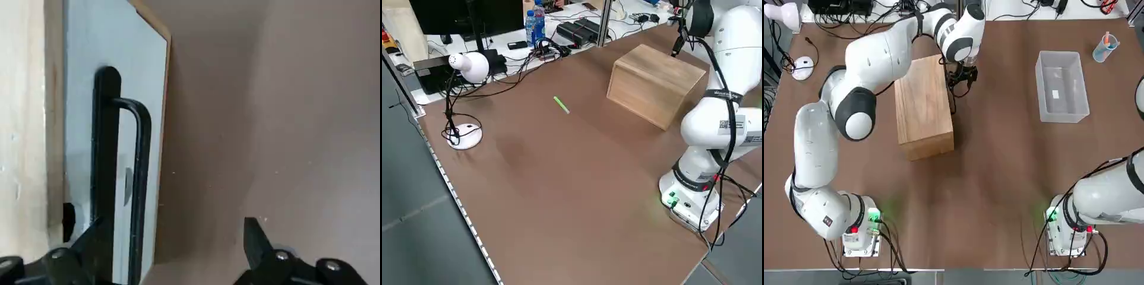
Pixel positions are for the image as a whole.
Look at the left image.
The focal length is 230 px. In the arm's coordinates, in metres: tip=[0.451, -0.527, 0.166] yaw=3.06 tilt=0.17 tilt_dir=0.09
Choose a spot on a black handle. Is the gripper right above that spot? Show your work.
Black handle: at (142, 178)
Spot straight below the gripper: (206, 165)
Error right in the picture ≈ -0.025 m
Error up in the picture ≈ 0.028 m (measured parallel to the ground, though from here the point appears below the landing spot)
Picture right, in the arm's axes = (cos(yaw), sin(yaw)) = (cos(3.06), sin(3.06)) = (-0.997, 0.082)
Picture up, in the arm's axes = (-sin(yaw), cos(yaw)) = (-0.082, -0.997)
Move = error right × picture right + error up × picture up = -0.025 × (-0.997, 0.082) + 0.028 × (-0.082, -0.997) = (0.023, -0.030) m
Goal = tip + move = (0.451, -0.527) + (0.023, -0.030) = (0.474, -0.557) m
Distance to move = √(0.023² + (-0.030)²) = 0.038 m
Lined up (within 0.02 m)? 0.038 ≥ 0.02, so no
